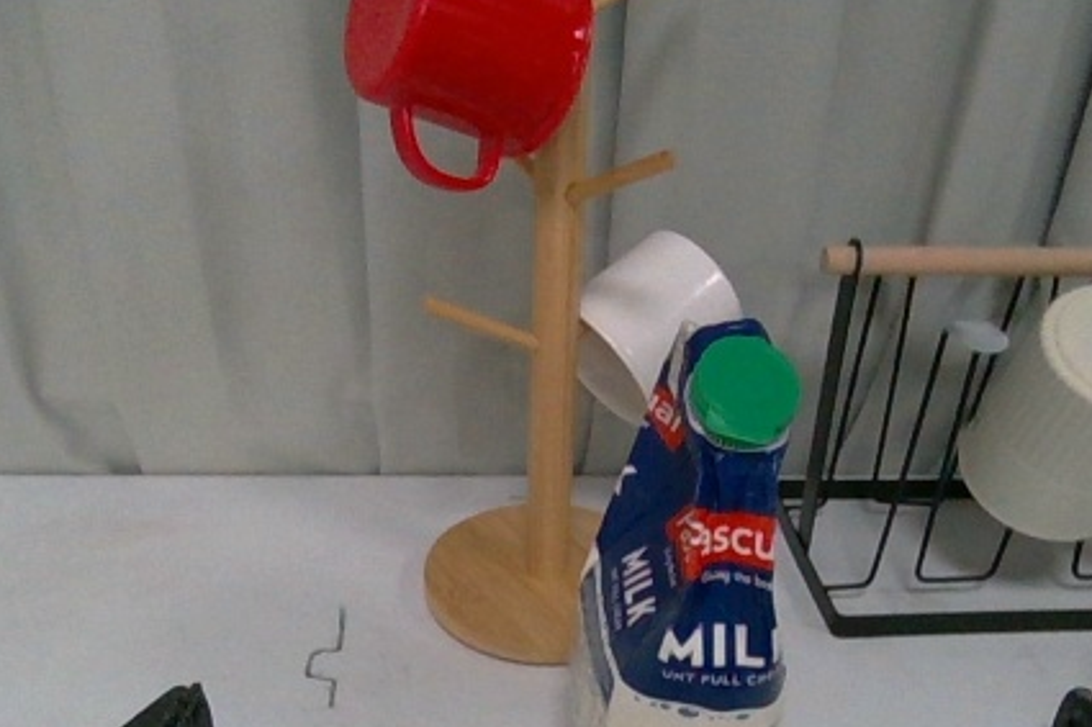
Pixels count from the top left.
If the arm's fingers were set just wide enough for the cup, would they be too narrow for the cap near (743,381)?
No
In a mirror-image copy of this picture, where would the cup be relative to the cap near (743,381): left or right?
Right
Coming at the cup from the side opposite the cap near (743,381): is that the right or left in the camera image?
Left
If you cropped rows off the bottom of the photo one at a time, which of the cup or the cap near (743,381) would disappear first?
The cap
